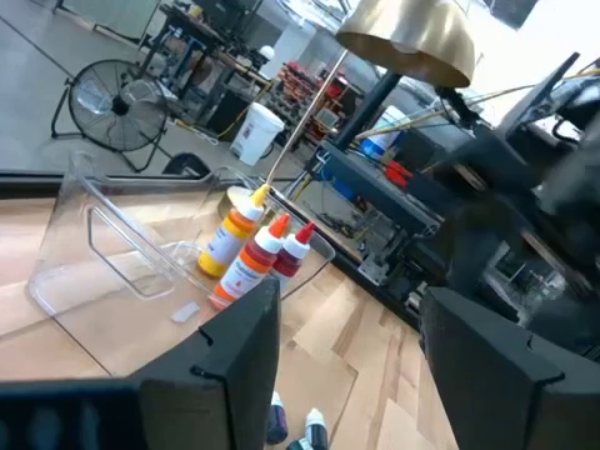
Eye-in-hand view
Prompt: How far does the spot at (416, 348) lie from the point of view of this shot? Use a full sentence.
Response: The depth of the spot at (416, 348) is 22.8 in.

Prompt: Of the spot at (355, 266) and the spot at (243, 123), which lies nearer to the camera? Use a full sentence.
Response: The spot at (355, 266) and the spot at (243, 123) differ in depth, and the closer of them is the spot at (355, 266).

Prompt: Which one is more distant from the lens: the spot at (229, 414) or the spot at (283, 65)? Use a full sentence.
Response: For the spot at (229, 414) versus the spot at (283, 65), the deeper object is the spot at (283, 65).

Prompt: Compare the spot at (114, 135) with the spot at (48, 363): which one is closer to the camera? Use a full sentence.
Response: Looking at the spot at (114, 135) and the spot at (48, 363), the camera sits closer to the spot at (48, 363).

